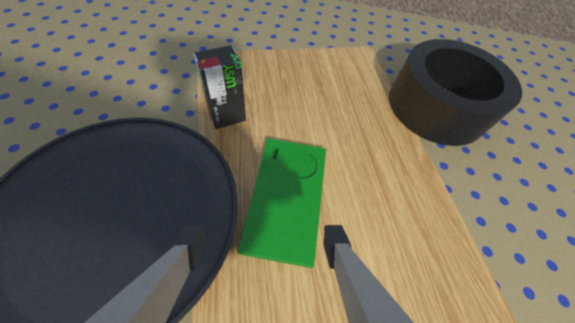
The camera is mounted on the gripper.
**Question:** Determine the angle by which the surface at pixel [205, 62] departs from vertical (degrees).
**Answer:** 90

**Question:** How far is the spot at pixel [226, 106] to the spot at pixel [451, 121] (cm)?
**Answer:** 20.5

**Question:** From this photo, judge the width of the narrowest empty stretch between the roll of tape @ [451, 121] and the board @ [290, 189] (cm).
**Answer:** 9.6

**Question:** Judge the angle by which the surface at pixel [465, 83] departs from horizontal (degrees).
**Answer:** 90

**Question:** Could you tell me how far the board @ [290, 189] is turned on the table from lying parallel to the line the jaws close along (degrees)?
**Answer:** 80

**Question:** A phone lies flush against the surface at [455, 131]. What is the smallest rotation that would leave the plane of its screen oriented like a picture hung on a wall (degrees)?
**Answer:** 0

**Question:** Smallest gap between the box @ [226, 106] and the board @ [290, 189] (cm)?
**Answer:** 3.3

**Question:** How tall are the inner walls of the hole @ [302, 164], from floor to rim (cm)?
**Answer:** 0.3

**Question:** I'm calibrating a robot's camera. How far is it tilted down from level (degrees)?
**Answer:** 58

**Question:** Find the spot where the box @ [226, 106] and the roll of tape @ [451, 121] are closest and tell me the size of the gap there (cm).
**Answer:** 15.9

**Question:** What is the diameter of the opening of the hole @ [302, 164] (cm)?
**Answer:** 2.8

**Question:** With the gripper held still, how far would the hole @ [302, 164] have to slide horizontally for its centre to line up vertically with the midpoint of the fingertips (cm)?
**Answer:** 8.4

